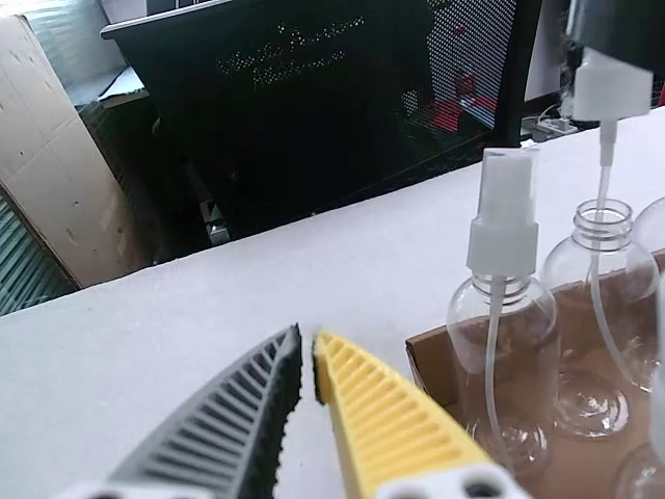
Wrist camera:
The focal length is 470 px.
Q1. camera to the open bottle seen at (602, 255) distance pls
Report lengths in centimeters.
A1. 18.2 centimeters

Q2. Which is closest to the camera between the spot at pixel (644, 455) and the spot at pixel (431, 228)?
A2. the spot at pixel (644, 455)

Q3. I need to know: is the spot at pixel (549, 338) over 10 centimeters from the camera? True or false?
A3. true

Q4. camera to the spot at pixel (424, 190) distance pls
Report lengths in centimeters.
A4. 45.8 centimeters

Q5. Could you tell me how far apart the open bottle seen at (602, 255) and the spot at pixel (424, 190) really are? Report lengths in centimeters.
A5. 28.3 centimeters

